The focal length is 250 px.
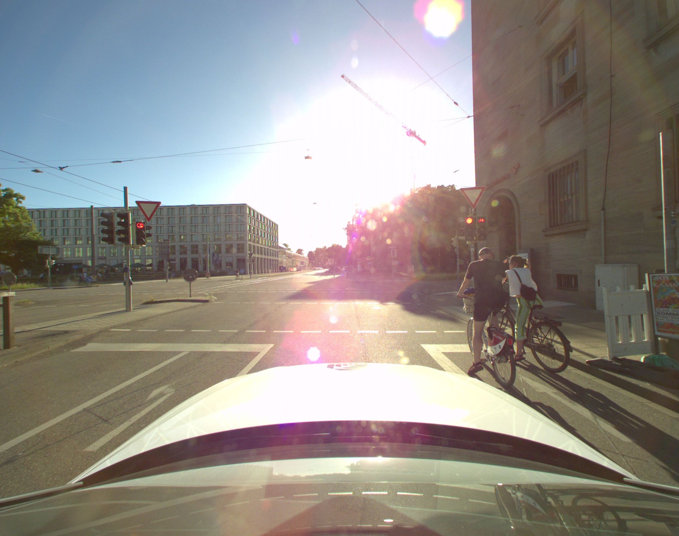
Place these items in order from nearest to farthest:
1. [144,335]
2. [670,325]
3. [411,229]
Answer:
1. [670,325]
2. [144,335]
3. [411,229]

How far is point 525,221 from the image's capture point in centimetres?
1061

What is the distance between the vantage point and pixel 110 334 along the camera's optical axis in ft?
20.0

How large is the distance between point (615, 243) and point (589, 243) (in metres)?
0.73

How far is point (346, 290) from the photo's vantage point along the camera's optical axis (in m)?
17.6

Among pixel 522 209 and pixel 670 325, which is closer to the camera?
pixel 670 325

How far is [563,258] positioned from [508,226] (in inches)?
210

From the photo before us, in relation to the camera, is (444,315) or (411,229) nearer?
(444,315)

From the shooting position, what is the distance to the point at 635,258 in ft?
21.5

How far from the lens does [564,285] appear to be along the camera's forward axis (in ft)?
29.1

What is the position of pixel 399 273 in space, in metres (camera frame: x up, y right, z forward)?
(-1.21, 10.20, 46.90)

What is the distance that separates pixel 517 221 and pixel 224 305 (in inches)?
514

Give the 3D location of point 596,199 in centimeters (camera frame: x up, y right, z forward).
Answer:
(197, 748, 755)

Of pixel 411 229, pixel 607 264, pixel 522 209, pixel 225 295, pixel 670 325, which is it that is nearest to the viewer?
pixel 670 325

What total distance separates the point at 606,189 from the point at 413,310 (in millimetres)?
6552

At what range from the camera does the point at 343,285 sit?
70.0 ft

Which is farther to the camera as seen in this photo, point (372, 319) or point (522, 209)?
point (522, 209)

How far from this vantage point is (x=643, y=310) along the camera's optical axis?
3694mm

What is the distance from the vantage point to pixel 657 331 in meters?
3.60

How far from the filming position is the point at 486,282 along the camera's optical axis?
3.64m

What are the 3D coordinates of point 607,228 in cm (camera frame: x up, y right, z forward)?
(107, 749, 723)

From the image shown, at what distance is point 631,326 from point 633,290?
1.66 feet

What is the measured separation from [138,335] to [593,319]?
1078 centimetres
